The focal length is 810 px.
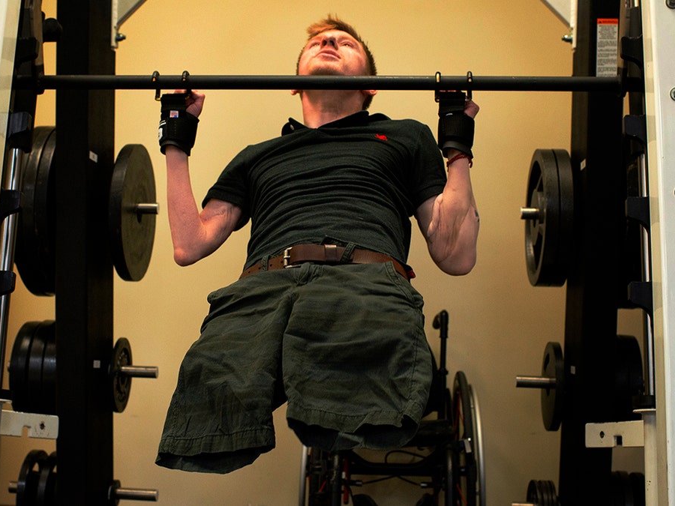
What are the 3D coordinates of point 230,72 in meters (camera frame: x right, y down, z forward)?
(-0.49, -0.83, 3.72)

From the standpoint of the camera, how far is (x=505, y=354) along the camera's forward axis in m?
3.57

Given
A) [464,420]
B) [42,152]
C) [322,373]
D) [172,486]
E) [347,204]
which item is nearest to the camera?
[322,373]

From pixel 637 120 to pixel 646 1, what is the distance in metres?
0.25

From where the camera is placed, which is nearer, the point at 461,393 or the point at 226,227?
the point at 226,227

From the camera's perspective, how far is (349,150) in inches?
82.6

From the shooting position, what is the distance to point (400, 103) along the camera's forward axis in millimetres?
3702

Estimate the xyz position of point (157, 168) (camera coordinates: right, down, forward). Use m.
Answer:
(-0.84, -0.39, 3.75)

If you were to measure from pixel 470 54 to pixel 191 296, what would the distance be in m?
1.67

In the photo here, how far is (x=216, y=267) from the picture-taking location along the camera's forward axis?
3645 millimetres

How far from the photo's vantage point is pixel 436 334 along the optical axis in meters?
3.60

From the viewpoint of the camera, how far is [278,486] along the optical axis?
3544 mm

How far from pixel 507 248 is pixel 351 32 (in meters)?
1.55

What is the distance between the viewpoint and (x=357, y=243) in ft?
6.18

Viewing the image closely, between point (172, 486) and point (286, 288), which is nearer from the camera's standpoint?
point (286, 288)

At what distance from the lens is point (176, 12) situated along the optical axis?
3.76 metres

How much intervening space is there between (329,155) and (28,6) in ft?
2.61

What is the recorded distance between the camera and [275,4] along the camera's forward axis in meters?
3.75

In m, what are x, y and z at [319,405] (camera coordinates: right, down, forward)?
(-0.03, 0.29, 1.52)

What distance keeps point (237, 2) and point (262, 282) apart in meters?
2.31

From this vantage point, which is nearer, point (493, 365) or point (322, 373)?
point (322, 373)

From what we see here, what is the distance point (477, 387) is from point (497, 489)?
44cm

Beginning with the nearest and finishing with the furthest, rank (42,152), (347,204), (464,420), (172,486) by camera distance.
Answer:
(347,204)
(42,152)
(464,420)
(172,486)
